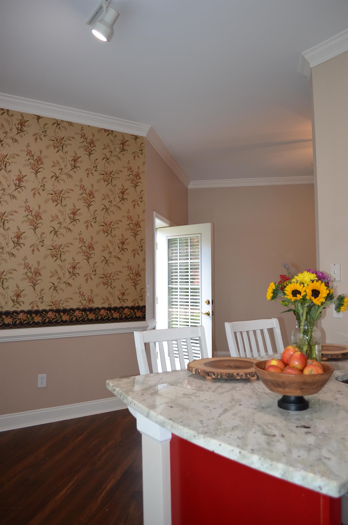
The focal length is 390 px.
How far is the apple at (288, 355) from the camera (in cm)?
133.5
